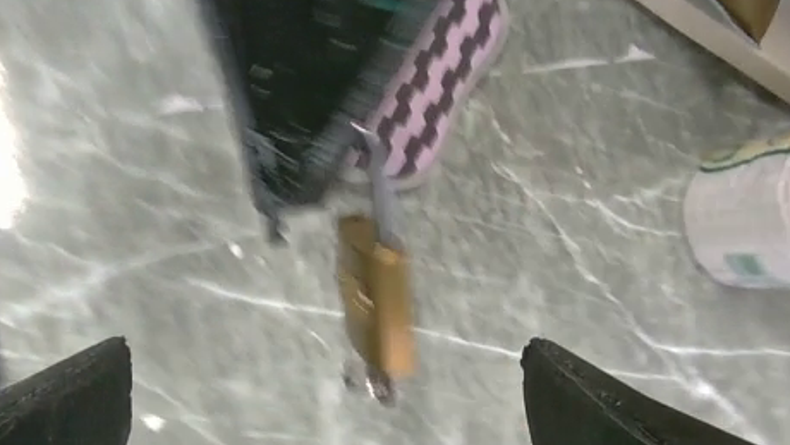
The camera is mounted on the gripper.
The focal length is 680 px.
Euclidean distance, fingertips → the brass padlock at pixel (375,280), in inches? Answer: Distance is 0.8in.
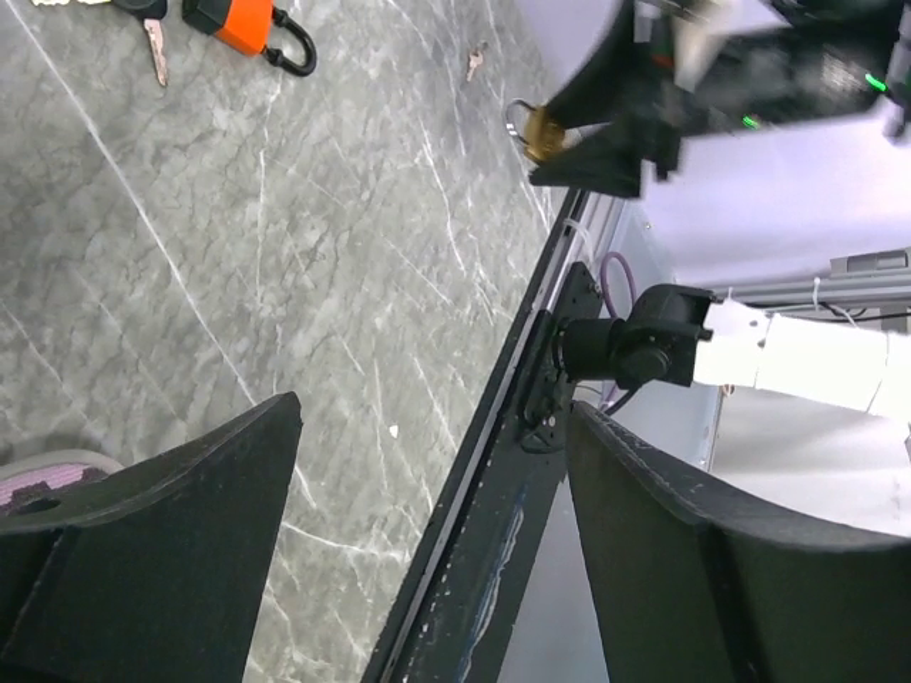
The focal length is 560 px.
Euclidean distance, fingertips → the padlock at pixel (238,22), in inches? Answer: Distance is 10.9in.
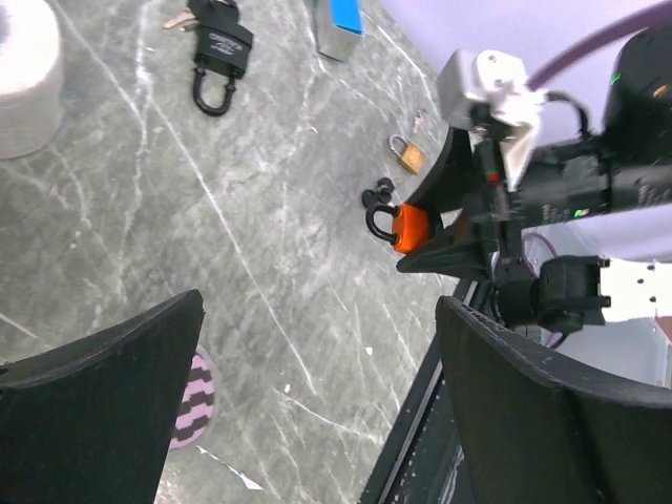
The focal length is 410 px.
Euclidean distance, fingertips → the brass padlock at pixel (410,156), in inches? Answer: Distance is 17.2in.
